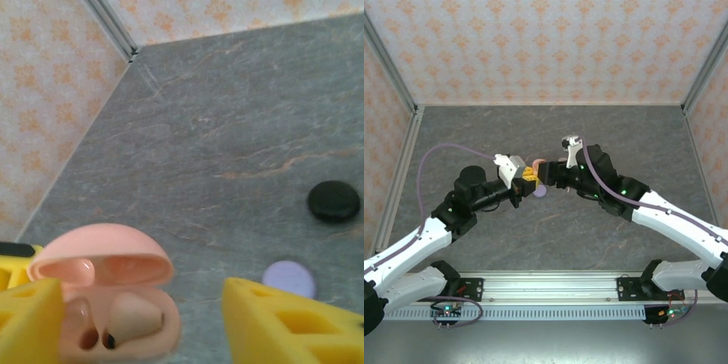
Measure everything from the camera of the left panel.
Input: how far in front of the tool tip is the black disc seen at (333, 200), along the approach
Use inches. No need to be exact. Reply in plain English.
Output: The black disc seen at (333, 200): 8 inches.
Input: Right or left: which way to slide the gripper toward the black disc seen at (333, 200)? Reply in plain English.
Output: It's right for the black disc seen at (333, 200).
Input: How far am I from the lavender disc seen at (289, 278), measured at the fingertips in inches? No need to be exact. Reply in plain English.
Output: The gap is 10 inches.
